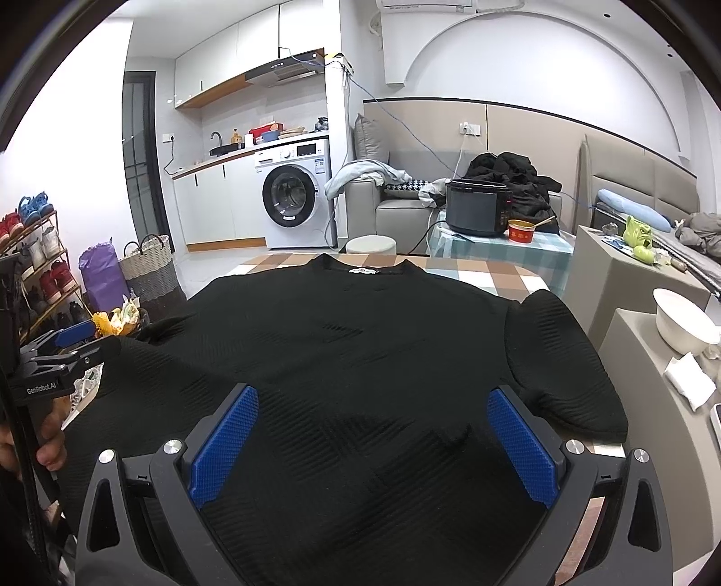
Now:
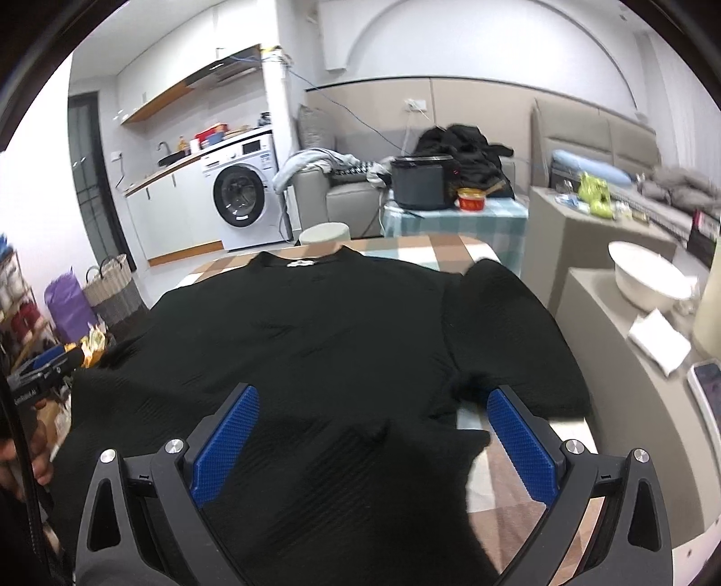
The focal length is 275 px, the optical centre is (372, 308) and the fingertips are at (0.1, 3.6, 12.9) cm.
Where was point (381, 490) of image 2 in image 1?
[453, 492]
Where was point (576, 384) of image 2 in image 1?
[616, 411]
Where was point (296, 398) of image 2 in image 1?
[361, 399]
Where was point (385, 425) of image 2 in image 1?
[465, 431]
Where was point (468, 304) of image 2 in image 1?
[528, 330]
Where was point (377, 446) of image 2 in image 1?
[454, 450]
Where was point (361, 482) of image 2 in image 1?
[435, 484]
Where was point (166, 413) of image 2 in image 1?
[215, 398]
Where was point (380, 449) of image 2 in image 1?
[458, 452]
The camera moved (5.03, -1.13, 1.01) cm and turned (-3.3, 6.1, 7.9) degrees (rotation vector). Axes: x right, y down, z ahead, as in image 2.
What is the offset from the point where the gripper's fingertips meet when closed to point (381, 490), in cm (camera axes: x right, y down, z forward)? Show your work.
Match in image 1: (453, 492)
Lens distortion: too large to triangulate
Estimated depth ≈ 16.2 cm
Right of the camera ≈ 0.6 cm
Down from the camera ≈ 12.7 cm
From the fingertips = (right, down, depth) - fingertips = (0.6, 12.7, 16.2) - (0.1, 3.6, 12.9) = (0.5, 9.1, 3.3) cm
Between the fingers? no
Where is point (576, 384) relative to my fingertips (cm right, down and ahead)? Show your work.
Match in image 1: (616, 411)
Lens distortion: too large to triangulate
Estimated depth ≈ 20.5 cm
Right of the camera ≈ 19.8 cm
Down from the camera ≈ 7.4 cm
From the fingertips = (right, down, depth) - fingertips = (19.8, 7.4, 20.5) - (0.1, 3.6, 12.9) = (19.7, 3.8, 7.6) cm
Between the fingers? no
